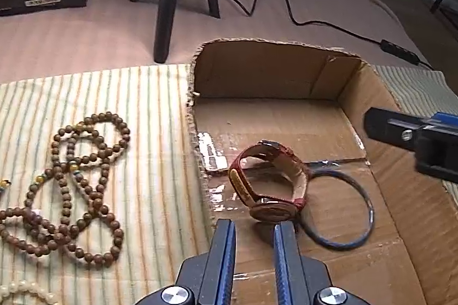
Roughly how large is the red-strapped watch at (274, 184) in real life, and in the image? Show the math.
Real span: about 6.1 cm
Edge pixels: (250, 147), (296, 216)
Span in the image = sqrt((296 - 250)^2 + (216 - 147)^2) = 83 px
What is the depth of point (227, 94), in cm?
29.6
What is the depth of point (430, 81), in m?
0.44
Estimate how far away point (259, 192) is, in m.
0.25
